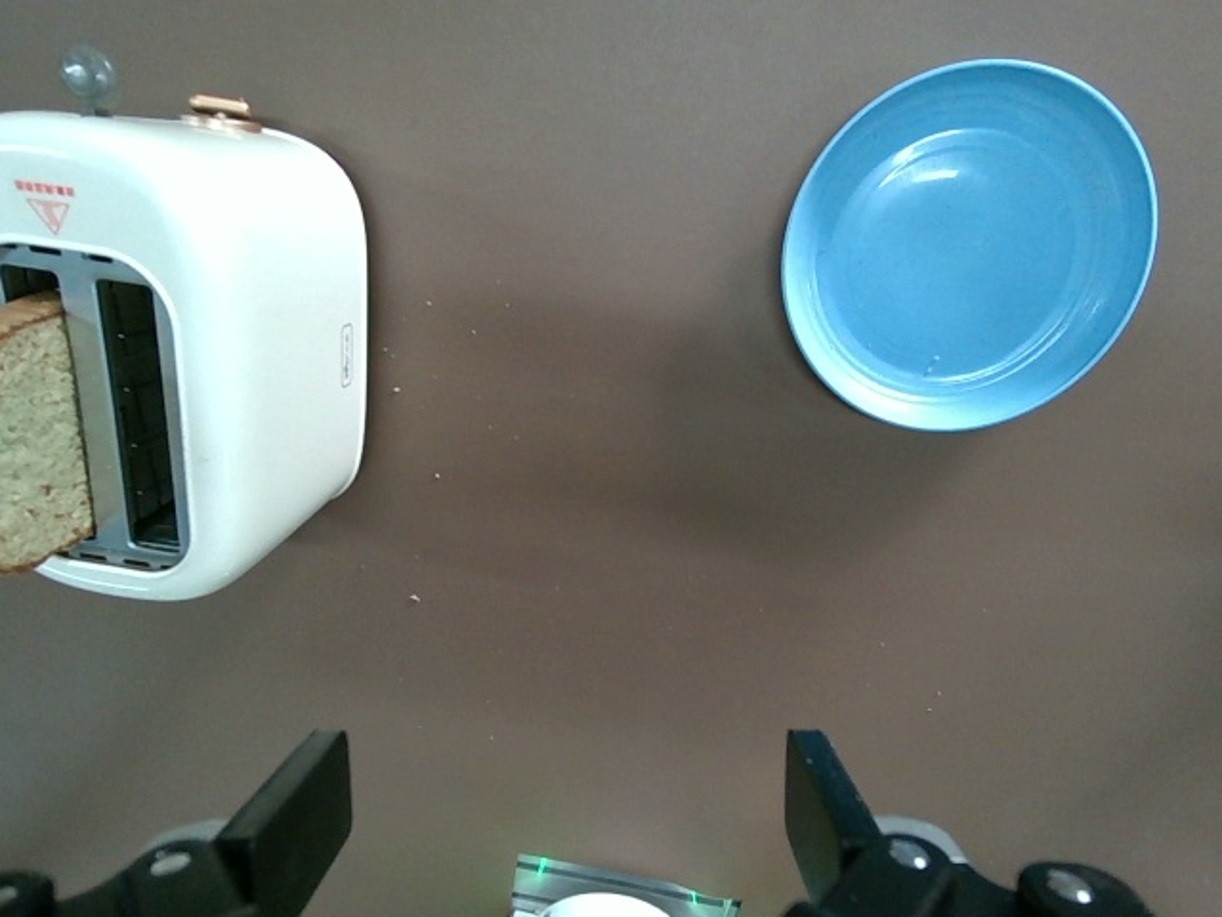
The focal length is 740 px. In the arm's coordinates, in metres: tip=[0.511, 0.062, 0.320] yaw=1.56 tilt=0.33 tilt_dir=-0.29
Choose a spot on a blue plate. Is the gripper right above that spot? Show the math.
Blue plate: at (974, 230)
Spot straight below the gripper: (648, 360)
Error right in the image ≈ 0.186 m
Error up in the image ≈ 0.078 m
Image right, in the arm's axes = (cos(yaw), sin(yaw)) = (cos(1.56), sin(1.56)) = (0.011, 1.000)
Image up, in the arm's axes = (-sin(yaw), cos(yaw)) = (-1.000, 0.011)
Move = error right * image right + error up * image up = 0.186 * (0.011, 1.000) + 0.078 * (-1.000, 0.011) = (-0.076, 0.187) m
Goal = tip + move = (0.511, 0.062) + (-0.076, 0.187) = (0.435, 0.249) m
Length of the move = sqrt((-0.076)^2 + 0.187^2) = 0.202 m
Lined up (within 0.02 m)? 0.202 >= 0.02, so no
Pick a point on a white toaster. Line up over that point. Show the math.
White toaster: at (197, 239)
Spot straight below the gripper: (648, 360)
Error right in the image ≈ -0.176 m
Error up in the image ≈ 0.092 m
Image right, in the arm's axes = (cos(yaw), sin(yaw)) = (cos(1.56), sin(1.56)) = (0.011, 1.000)
Image up, in the arm's axes = (-sin(yaw), cos(yaw)) = (-1.000, 0.011)
Move = error right * image right + error up * image up = -0.176 * (0.011, 1.000) + 0.092 * (-1.000, 0.011) = (-0.094, -0.175) m
Goal = tip + move = (0.511, 0.062) + (-0.094, -0.175) = (0.417, -0.113) m
Length of the move = sqrt((-0.094)^2 + (-0.175)^2) = 0.199 m
Lined up before the move (within 0.02 m)? 0.199 >= 0.02, so no
